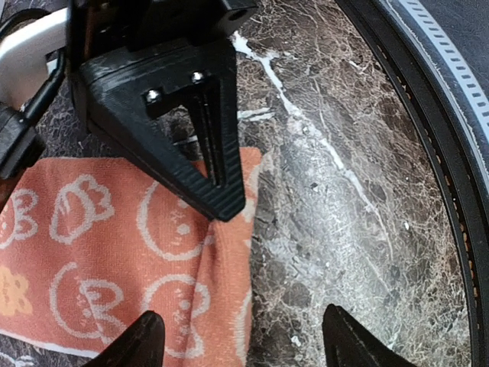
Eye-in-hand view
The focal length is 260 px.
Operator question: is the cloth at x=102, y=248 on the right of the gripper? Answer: No
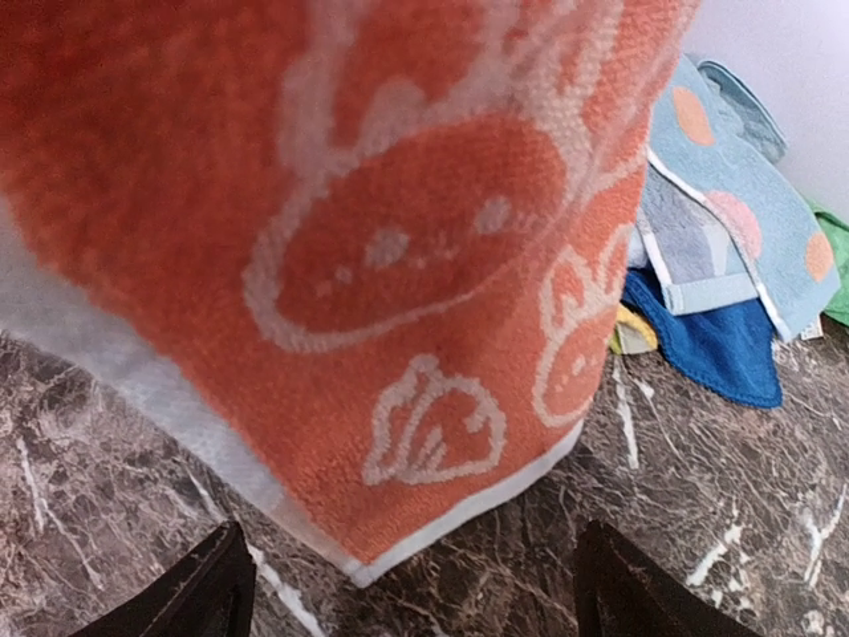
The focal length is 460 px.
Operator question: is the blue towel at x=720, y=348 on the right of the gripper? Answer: Yes
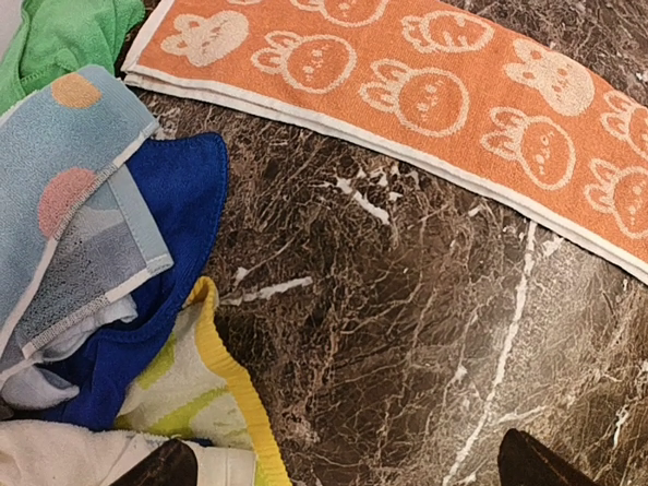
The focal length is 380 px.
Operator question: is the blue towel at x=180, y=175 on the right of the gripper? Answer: No
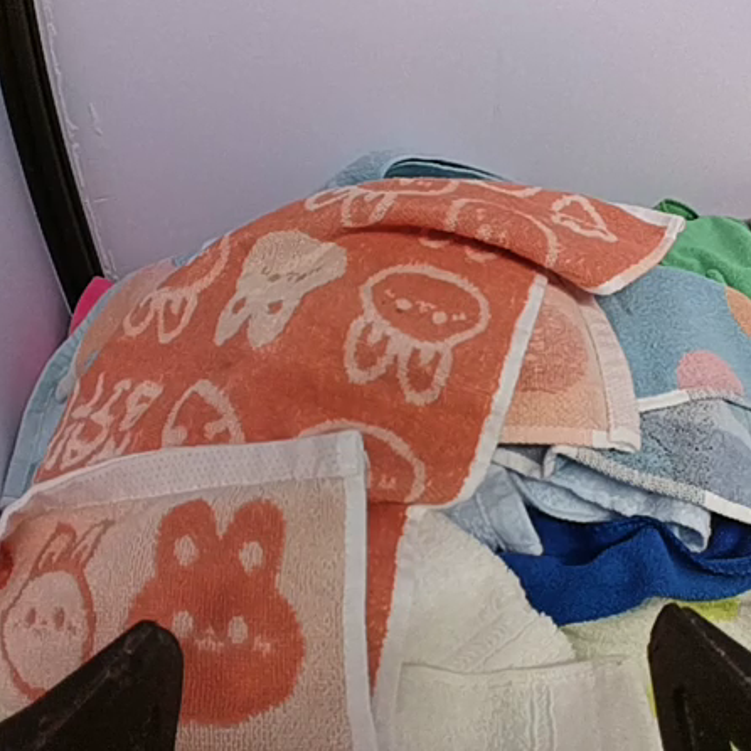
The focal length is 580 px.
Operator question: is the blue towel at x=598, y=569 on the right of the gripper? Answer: Yes
